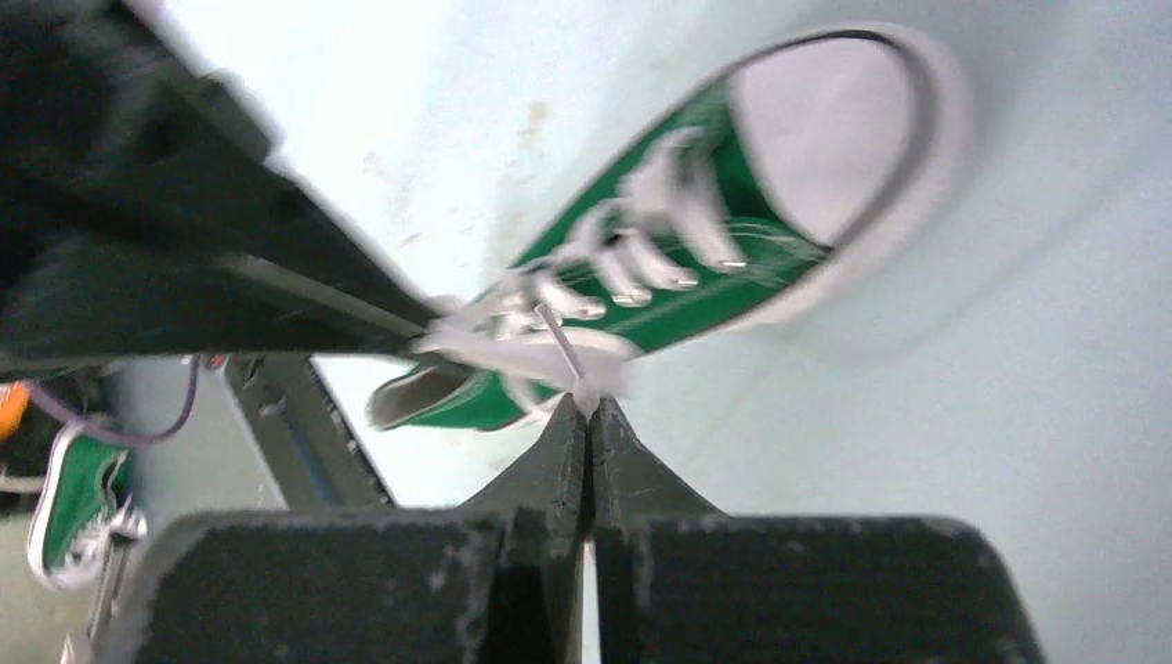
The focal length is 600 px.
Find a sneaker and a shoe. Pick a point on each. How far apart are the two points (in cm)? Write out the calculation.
Sneaker: pixel (83, 512), depth ~ 75.0 cm
Shoe: pixel (767, 194), depth ~ 19.1 cm
Offset across the image ~ 75.5 cm
Depth offset = 75.0 - 19.1 = 55.9 cm
Total distance = sqrt(offset across the image**2 + depth offset**2) = sqrt(75.5**2 + 55.9**2) = 93.9 cm
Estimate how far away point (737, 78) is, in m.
0.20
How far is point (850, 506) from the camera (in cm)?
22.5
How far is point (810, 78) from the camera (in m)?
0.18
